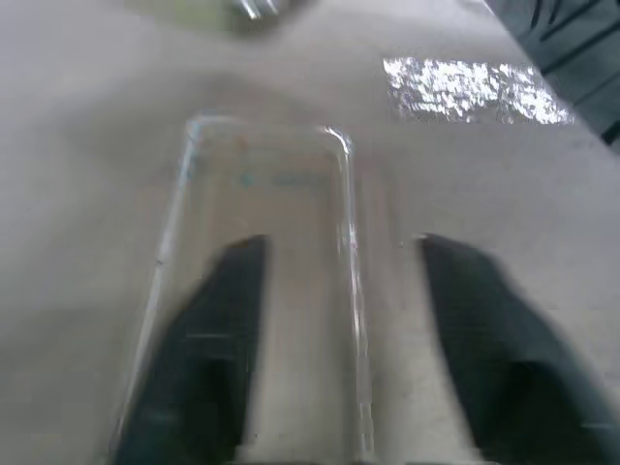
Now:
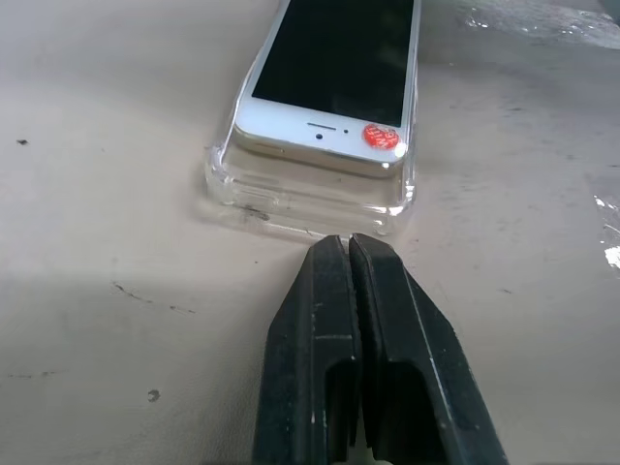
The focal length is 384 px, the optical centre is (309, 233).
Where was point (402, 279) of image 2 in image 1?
on the gripper
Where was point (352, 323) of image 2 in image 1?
on the gripper
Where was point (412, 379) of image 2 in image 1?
on the gripper
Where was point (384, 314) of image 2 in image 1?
on the gripper
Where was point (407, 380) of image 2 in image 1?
on the gripper
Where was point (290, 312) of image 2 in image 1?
on the gripper
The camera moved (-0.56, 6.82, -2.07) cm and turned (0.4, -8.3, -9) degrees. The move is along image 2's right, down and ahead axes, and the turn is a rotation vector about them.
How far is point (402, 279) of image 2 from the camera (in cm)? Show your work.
Match in image 1: it moves with the camera, so can't triangulate
Depth by eye ≈ 7.2 cm
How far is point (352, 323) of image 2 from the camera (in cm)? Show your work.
Match in image 1: it moves with the camera, so can't triangulate
Depth by eye ≈ 6.3 cm
